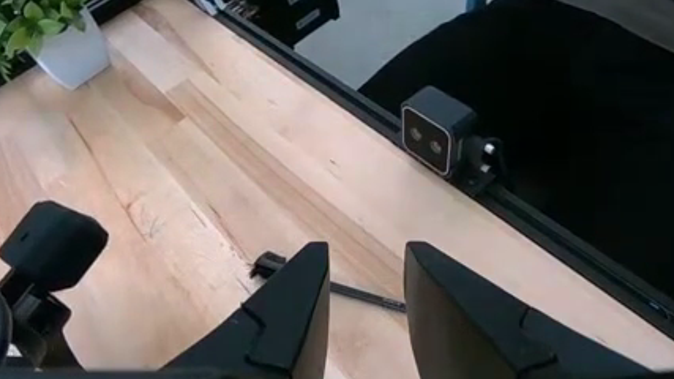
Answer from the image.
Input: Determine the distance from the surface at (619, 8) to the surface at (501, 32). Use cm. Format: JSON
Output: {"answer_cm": 13.1}
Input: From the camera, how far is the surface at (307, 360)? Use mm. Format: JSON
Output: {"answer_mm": 69}
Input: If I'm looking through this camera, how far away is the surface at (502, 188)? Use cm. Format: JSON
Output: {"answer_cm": 34.4}
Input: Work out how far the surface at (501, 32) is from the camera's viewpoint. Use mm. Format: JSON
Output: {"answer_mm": 643}
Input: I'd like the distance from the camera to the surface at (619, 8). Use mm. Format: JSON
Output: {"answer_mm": 587}
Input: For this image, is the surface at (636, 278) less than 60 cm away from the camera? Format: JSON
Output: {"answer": true}
